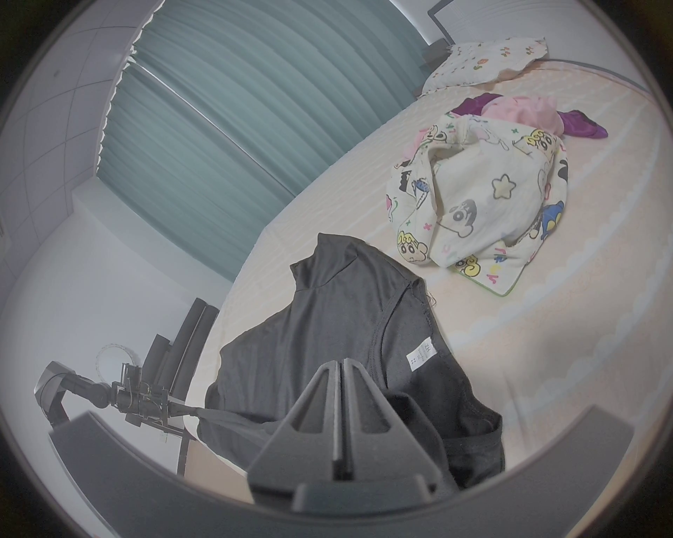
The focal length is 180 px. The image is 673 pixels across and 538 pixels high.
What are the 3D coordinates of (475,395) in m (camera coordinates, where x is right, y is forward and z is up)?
(0.111, 0.104, -0.101)

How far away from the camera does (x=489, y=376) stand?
0.345ft

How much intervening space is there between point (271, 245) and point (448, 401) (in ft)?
2.915

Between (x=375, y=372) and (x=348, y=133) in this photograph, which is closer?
(x=375, y=372)

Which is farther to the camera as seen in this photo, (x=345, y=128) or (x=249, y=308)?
(x=345, y=128)

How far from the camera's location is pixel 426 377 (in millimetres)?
137

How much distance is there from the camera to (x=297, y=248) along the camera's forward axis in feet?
1.835

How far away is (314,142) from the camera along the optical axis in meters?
1.286

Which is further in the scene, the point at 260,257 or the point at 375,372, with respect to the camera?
the point at 260,257

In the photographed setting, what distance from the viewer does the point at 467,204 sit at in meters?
0.135

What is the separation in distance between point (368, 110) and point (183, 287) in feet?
8.861

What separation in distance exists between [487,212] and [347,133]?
5.015 ft

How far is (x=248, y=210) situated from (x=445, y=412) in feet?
6.661

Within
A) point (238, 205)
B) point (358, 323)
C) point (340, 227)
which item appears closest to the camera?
point (358, 323)

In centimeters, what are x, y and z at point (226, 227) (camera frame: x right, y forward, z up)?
(-125.2, 186.5, 47.7)

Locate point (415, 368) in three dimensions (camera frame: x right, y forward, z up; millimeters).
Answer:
(75, 150, -93)

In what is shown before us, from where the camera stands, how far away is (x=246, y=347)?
1.346 ft

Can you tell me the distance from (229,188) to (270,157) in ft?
1.795

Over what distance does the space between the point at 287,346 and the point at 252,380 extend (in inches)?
5.36

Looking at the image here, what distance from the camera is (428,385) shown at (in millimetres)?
130

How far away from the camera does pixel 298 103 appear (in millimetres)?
1067

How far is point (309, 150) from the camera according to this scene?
1335 mm

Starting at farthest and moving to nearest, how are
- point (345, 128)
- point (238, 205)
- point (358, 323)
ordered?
1. point (238, 205)
2. point (345, 128)
3. point (358, 323)
